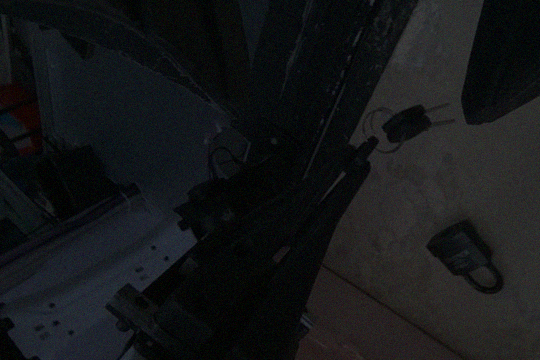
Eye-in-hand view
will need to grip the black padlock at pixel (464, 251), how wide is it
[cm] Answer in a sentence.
I'd put it at 5cm.
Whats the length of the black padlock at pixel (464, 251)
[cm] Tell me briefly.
close to 9cm
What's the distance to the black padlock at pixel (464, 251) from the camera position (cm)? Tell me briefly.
About 48cm.
